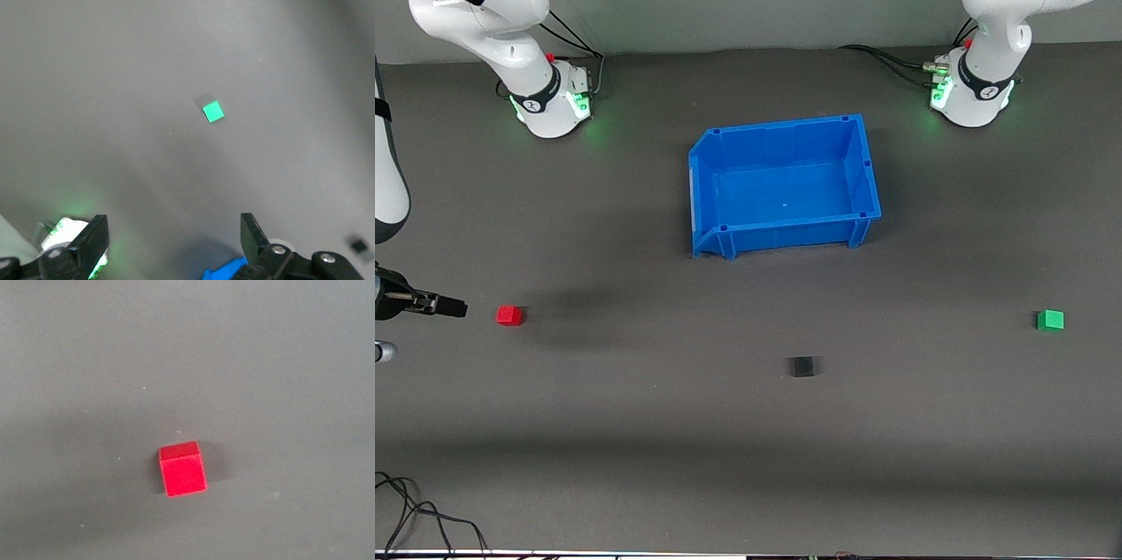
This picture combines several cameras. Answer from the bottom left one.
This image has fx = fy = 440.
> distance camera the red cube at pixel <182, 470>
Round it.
15 in
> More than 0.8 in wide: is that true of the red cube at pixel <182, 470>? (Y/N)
Y
